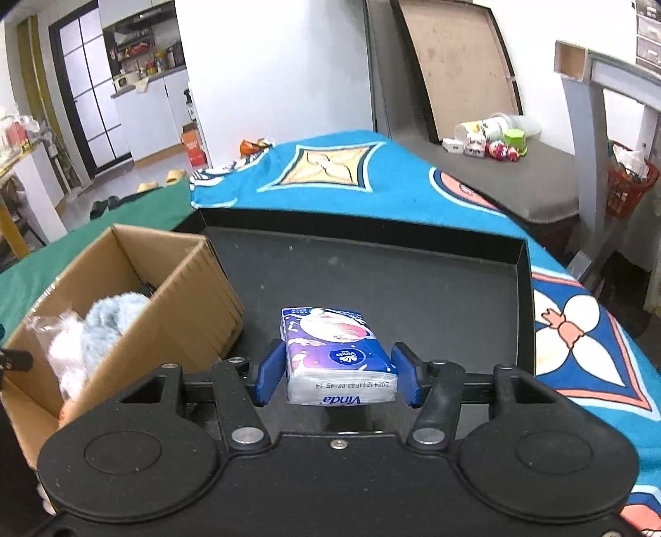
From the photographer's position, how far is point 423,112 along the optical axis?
640mm

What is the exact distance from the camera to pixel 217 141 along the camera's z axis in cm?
138.1

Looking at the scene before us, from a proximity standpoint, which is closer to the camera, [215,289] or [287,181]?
[215,289]

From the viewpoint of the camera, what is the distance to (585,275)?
487mm

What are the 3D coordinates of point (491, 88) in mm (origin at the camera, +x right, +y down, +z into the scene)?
(417, -506, 658)

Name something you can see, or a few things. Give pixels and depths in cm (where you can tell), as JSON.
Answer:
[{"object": "black tray", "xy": [372, 281], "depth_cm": 28.7}, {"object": "red basket", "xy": [628, 181]}, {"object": "blue patterned cloth", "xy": [330, 165], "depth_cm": 50.9}]

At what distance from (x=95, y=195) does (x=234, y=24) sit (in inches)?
78.25

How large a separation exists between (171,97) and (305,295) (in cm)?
259.6

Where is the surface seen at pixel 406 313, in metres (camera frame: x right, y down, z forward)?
(0.056, 0.034, 0.255)

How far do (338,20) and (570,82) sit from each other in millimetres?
1437

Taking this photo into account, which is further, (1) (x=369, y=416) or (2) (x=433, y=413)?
(1) (x=369, y=416)

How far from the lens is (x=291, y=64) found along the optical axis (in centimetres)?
124.9

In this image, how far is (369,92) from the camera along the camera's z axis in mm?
1479

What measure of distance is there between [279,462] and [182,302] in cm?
16.0

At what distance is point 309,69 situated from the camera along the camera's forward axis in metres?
1.29

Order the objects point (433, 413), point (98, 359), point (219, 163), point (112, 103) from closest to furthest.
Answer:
point (433, 413) → point (98, 359) → point (219, 163) → point (112, 103)

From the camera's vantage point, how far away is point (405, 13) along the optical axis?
20.74 inches

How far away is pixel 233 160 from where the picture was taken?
1467 mm
